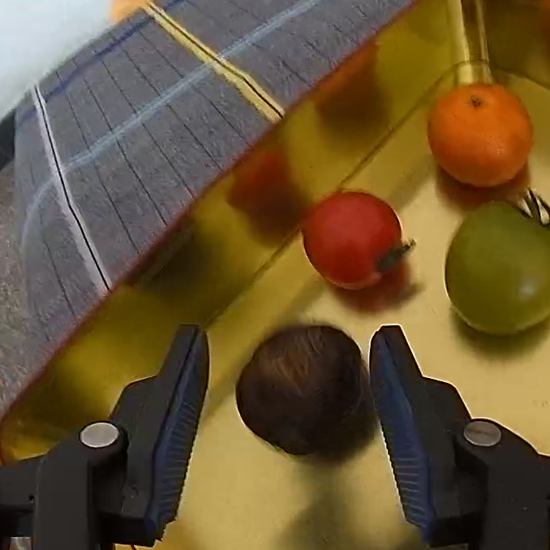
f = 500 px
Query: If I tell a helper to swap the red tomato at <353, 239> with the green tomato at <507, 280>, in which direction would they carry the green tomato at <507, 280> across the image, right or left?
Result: left
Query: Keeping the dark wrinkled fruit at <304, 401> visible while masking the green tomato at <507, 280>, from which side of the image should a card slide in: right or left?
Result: right
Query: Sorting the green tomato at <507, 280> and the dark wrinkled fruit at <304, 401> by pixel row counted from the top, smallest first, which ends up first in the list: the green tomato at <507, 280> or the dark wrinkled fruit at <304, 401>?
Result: the green tomato
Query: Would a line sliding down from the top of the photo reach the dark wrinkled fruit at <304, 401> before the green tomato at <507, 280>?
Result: no
